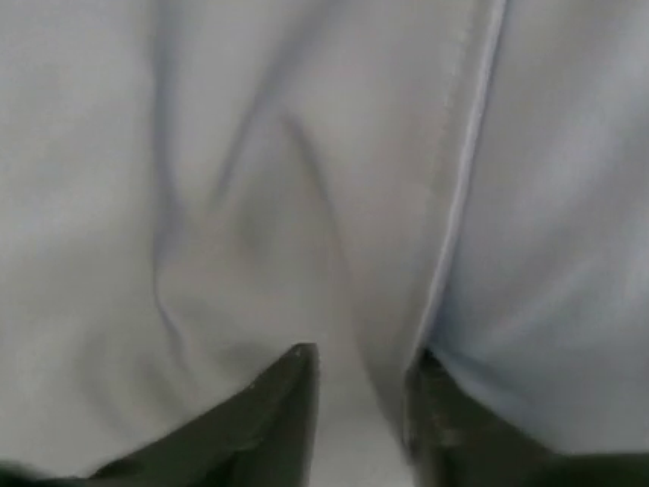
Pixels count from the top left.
Q1. Check whether the distance from the camera to pixel 46,69 is below 360 mm. (Y/N)
A1. Y

Q2. Next: pixel 525,172 or pixel 167,172, which is closer to the camera?
A2. pixel 525,172

Q3. Distance of pixel 199,340 from camera < 400 mm? (Y/N)
A3. Y

Q4. Give me the depth of pixel 246,9. In mm, please. Leave out the unit.
A4. 156

Q5. How far is it from pixel 167,172 over to pixel 367,44? In mm, please. Leave out the unit.
A5. 63

